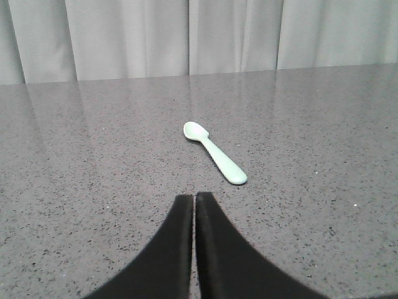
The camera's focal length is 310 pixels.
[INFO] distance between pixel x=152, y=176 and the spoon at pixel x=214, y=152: 8 cm.
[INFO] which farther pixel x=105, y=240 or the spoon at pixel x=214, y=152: The spoon at pixel x=214, y=152.
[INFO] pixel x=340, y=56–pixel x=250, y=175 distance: 63 cm.
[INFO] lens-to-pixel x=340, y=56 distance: 82 cm.
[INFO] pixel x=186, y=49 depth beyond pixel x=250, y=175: 41 cm.
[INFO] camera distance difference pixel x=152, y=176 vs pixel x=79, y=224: 7 cm.
